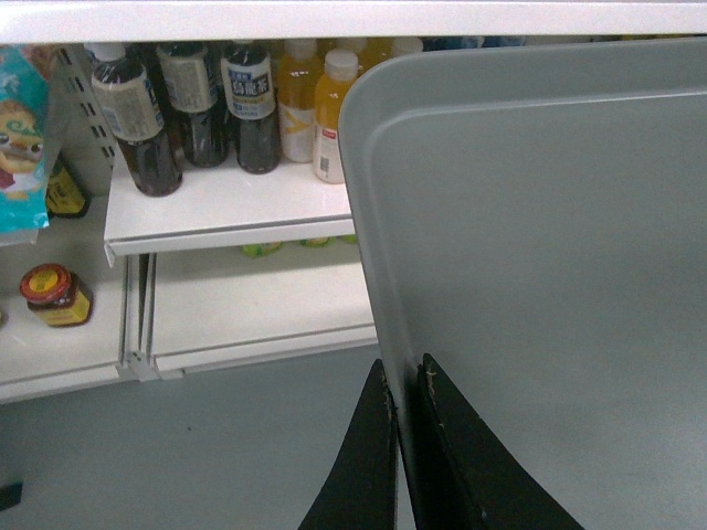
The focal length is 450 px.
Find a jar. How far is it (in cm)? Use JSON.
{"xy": [60, 298], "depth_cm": 71.6}
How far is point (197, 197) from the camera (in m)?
0.635
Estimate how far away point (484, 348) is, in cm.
10.6
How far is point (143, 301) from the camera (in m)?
0.843
